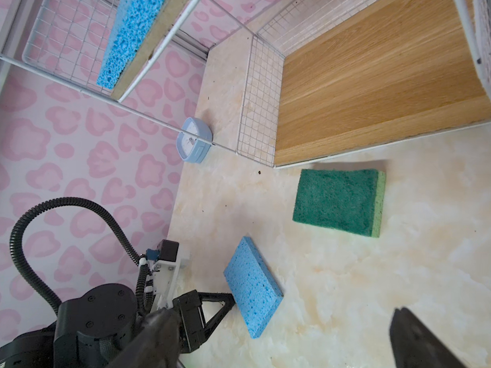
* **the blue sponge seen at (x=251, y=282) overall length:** 12.0 cm
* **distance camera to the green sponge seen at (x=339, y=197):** 32.0 cm
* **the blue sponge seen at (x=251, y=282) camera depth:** 40.5 cm
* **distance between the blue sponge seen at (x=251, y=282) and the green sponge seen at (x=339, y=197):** 19.2 cm
